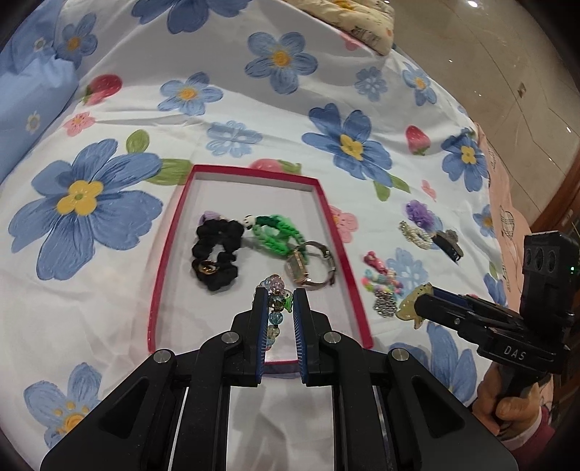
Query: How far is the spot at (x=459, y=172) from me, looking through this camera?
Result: Around 58.8 centimeters.
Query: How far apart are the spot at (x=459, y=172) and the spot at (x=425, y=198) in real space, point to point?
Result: It comes to 25.3 centimeters.
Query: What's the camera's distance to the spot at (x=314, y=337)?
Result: Roughly 7.8 centimeters.
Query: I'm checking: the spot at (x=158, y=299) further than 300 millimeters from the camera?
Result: no
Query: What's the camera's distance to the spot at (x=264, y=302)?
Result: The camera is 10.3 centimeters from the spot at (x=264, y=302).
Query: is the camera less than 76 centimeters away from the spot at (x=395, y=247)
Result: yes
